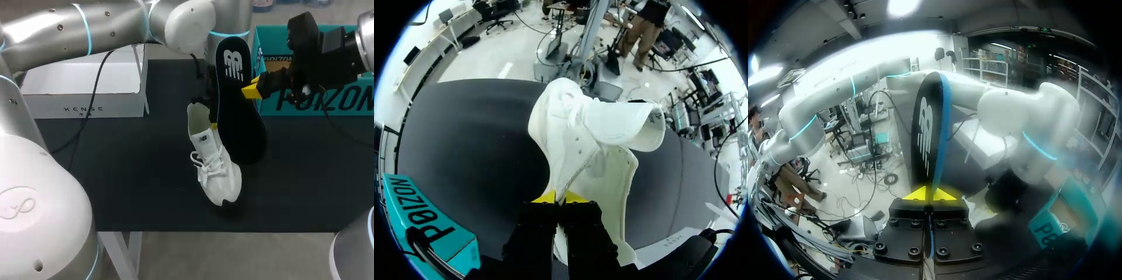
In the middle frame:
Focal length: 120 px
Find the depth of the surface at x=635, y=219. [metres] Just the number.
0.220
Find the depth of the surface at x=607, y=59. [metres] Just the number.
0.889
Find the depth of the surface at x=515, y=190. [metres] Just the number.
0.215
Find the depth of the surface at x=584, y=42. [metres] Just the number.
0.610
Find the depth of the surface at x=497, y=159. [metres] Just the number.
0.225
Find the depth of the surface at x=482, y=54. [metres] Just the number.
1.265
